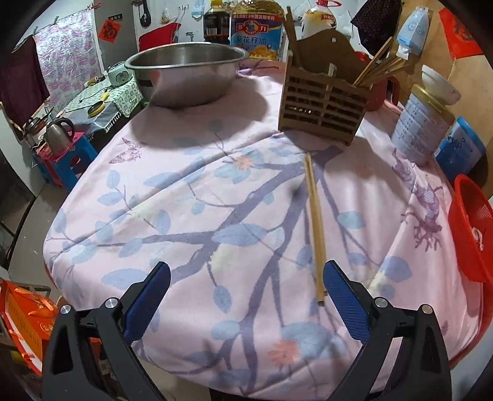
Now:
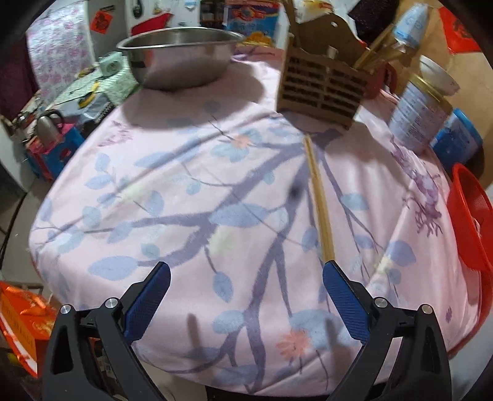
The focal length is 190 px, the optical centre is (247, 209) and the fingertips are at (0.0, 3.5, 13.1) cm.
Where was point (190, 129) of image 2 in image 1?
[195, 149]
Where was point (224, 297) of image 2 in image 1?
[223, 308]
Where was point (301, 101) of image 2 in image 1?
[302, 119]
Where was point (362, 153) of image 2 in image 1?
[361, 169]
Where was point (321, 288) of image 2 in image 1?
[312, 302]
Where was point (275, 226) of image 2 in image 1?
[272, 244]
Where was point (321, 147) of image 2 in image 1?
[320, 165]
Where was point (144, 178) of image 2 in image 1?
[153, 197]
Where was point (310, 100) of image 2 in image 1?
[311, 118]
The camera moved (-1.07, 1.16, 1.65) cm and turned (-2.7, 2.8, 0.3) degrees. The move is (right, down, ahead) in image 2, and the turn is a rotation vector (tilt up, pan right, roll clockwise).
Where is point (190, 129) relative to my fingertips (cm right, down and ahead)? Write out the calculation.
Match in image 1: (195, 149)
Lens distortion: small
With the camera's turn undone = (195, 149) rotated by (2.7, -2.8, -0.3) degrees = (184, 138)
Parallax in y = 138 - 129 = 9 px, too small to triangulate
Depth by eye: about 24.4 cm
Right of the camera: about -8.1 cm
Down from the camera: about -11.4 cm
Offset = (right, down, depth) - fingertips = (-8.1, -11.4, 24.4) - (0.0, 3.5, 13.1) = (-8.1, -14.9, 11.3) cm
Between the fingers? no
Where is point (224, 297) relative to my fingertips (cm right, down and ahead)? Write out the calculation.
Match in image 1: (223, 308)
Lens distortion: too large to triangulate
Depth by eye: about 14.2 cm
Right of the camera: about -1.9 cm
Down from the camera: about 7.1 cm
Offset = (right, down, depth) - fingertips = (-1.9, 7.1, 14.2) - (0.0, 3.5, 13.1) = (-1.9, 3.6, 1.1) cm
Between the fingers? no
